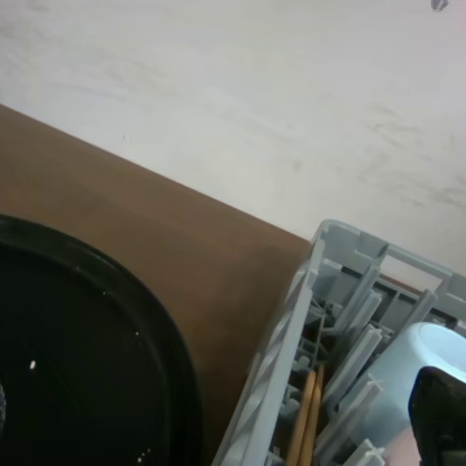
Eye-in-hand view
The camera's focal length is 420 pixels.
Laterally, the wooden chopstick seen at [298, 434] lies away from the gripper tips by 6.6 cm right.
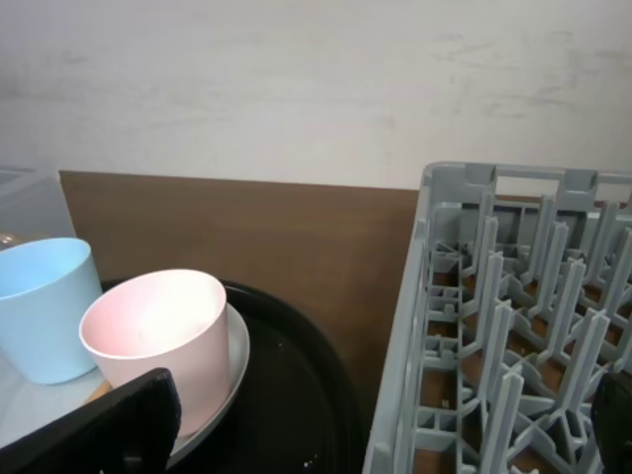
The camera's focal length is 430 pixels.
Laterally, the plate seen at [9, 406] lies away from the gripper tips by 25.1 cm left.
